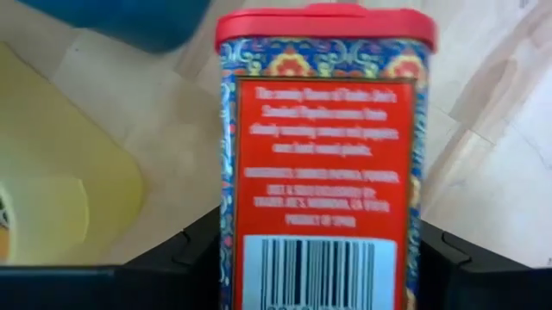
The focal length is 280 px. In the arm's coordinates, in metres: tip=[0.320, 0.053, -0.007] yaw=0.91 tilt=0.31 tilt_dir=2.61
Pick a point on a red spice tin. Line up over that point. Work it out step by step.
Red spice tin: at (323, 129)
Where the gripper would land: (304, 206)
Gap right in the image ≈ 0.002 m
Gap up in the image ≈ 0.027 m
Image right, in the arm's axes = (cos(yaw), sin(yaw)) = (cos(0.91), sin(0.91)) = (0.614, 0.790)
Image up, in the arm's axes = (-sin(yaw), cos(yaw)) = (-0.790, 0.614)
Move = gap right × image right + gap up × image up = 0.002 × (0.614, 0.790) + 0.027 × (-0.790, 0.614) = (-0.020, 0.018) m
Target = tip + move = (0.320, 0.053) + (-0.020, 0.018) = (0.300, 0.071) m
Distance to move = √((-0.020)² + 0.018²) = 0.027 m
Lined up to begin with (within 0.02 m)? 0.027 ≥ 0.02, so no
